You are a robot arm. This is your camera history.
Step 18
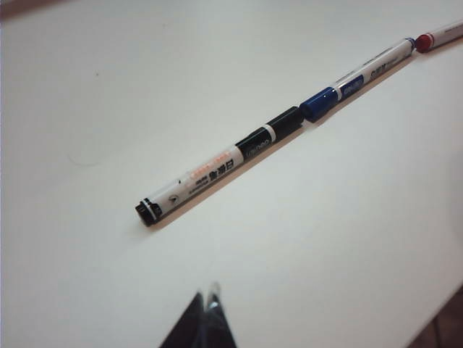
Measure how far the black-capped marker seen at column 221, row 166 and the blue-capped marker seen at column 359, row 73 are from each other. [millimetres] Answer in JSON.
{"result_mm": 149}

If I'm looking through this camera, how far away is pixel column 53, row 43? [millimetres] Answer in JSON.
{"result_mm": 406}

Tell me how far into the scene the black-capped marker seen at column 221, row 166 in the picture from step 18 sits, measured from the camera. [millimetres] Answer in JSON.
{"result_mm": 225}

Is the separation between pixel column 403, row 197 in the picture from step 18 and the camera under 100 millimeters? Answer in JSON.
{"result": false}

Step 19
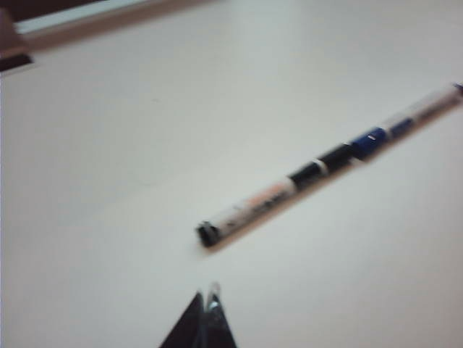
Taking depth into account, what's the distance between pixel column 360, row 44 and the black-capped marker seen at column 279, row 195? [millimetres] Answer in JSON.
{"result_mm": 294}

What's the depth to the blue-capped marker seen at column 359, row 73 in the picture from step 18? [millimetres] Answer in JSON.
{"result_mm": 278}

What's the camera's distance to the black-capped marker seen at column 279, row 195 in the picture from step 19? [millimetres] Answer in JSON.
{"result_mm": 239}

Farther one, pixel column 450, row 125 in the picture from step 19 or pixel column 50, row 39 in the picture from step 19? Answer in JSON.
{"result": "pixel column 50, row 39 in the picture from step 19"}

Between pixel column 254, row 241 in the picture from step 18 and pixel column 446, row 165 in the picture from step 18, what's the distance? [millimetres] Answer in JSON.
{"result_mm": 139}

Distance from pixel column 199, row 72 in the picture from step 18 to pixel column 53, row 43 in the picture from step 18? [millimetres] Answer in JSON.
{"result_mm": 213}

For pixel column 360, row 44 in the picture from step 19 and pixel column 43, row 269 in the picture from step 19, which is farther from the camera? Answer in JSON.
{"result": "pixel column 360, row 44 in the picture from step 19"}

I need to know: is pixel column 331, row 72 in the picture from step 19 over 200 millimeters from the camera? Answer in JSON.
{"result": true}

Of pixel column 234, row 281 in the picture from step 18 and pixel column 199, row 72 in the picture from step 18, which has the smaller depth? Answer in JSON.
{"result": "pixel column 234, row 281 in the picture from step 18"}

